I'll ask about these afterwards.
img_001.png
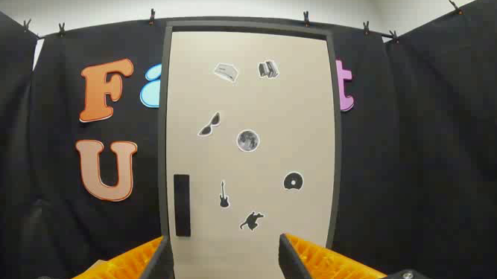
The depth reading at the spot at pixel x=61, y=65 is 0.888 meters.
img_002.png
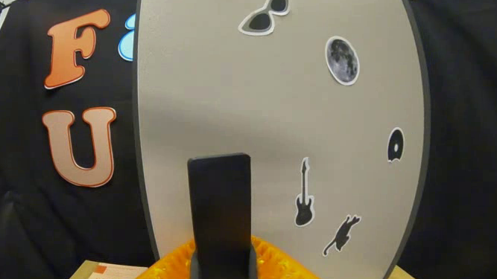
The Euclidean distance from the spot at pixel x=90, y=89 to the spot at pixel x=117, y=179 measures 0.325 meters.
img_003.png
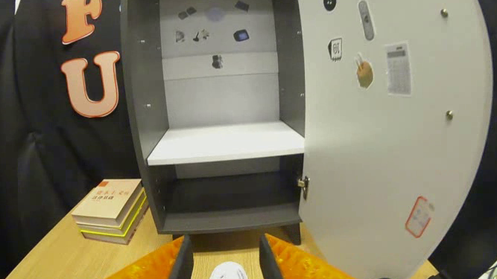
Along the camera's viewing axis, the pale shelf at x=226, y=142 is 0.520 meters out.
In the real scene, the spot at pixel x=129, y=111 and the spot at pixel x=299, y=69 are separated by 0.357 meters, point to point.
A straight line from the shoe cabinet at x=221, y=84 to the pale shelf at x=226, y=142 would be 0.248 meters long.
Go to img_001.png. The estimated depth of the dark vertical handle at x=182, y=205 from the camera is 0.466 meters.
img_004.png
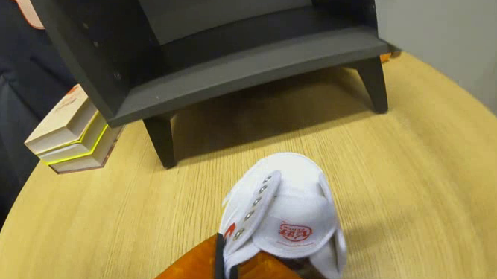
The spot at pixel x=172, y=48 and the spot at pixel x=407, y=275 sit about 0.467 meters from each other.
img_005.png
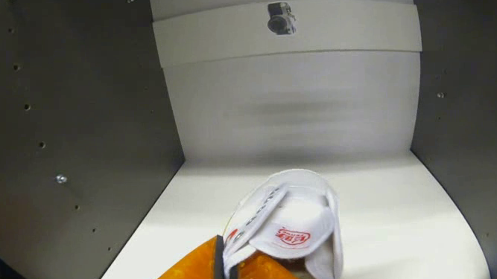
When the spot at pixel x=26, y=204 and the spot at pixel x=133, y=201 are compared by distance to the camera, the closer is the spot at pixel x=26, y=204.
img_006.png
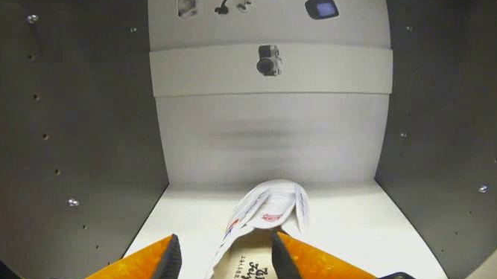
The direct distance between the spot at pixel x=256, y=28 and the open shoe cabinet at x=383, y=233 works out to 0.327 meters.
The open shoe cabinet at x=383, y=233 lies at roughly 0.236 meters from the camera.
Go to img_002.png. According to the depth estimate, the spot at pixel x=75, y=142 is 0.616 meters from the camera.
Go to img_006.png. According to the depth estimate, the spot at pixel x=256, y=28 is 0.281 meters from the camera.
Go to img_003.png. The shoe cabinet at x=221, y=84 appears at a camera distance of 0.674 meters.
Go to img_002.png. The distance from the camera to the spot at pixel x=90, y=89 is 0.615 meters.
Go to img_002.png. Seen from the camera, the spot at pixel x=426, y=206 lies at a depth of 0.888 meters.
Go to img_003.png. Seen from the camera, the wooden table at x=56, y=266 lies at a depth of 0.391 meters.
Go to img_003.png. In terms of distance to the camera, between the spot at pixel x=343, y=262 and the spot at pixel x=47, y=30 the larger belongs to the spot at pixel x=47, y=30.
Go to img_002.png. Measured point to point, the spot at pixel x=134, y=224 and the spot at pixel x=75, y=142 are 0.350 meters apart.
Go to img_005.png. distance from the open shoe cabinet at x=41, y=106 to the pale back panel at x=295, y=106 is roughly 0.260 meters
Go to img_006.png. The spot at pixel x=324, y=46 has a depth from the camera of 0.285 meters.
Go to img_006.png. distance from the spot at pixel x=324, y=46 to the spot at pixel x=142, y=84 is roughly 0.238 meters
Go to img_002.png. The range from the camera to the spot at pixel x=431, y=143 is 0.880 meters.
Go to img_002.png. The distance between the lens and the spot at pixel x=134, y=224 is 0.662 meters.
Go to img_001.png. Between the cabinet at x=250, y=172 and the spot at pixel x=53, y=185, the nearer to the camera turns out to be the cabinet at x=250, y=172.
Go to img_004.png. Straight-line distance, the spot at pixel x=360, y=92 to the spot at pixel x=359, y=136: 0.105 meters.
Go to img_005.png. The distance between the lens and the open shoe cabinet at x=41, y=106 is 0.119 meters.
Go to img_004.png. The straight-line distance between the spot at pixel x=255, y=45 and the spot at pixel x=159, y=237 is 0.278 meters.
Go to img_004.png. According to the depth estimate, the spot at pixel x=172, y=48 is 0.369 meters from the camera.
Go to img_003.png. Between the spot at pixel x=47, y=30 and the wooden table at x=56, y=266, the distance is 1.009 meters.
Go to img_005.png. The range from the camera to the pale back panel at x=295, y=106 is 0.290 meters.
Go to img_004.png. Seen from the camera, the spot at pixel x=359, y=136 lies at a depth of 0.283 meters.
